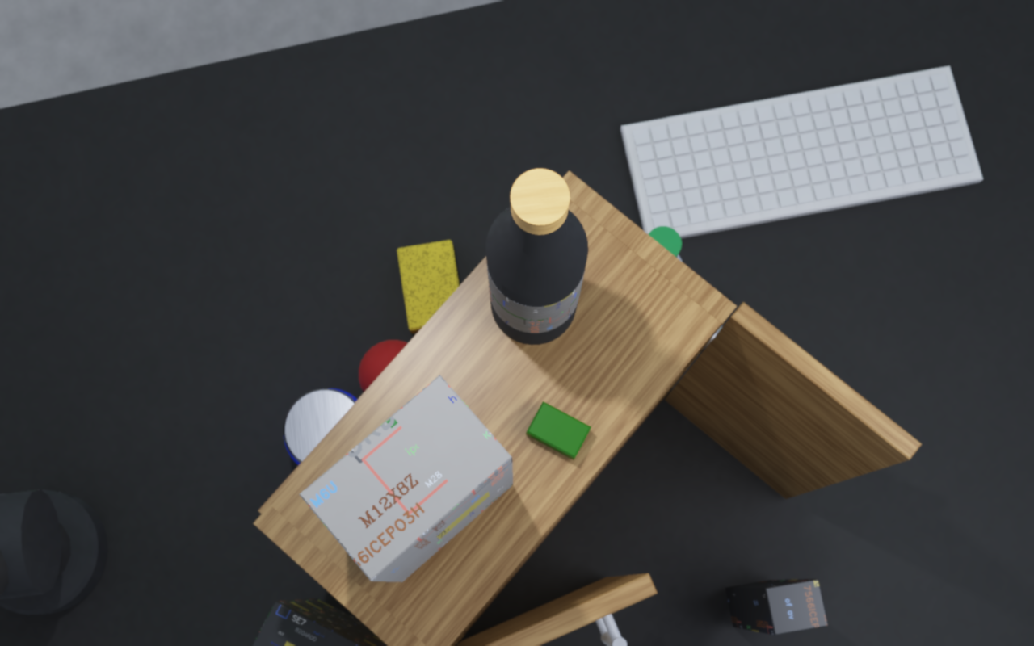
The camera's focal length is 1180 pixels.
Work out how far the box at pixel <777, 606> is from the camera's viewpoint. 96.5 cm
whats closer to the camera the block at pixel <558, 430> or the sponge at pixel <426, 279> The block
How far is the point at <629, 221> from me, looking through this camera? 83.8 cm
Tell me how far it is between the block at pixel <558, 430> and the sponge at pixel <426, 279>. 43.8 cm
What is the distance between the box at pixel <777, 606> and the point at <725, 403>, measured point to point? 17.7 cm
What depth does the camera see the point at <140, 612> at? 115.1 cm
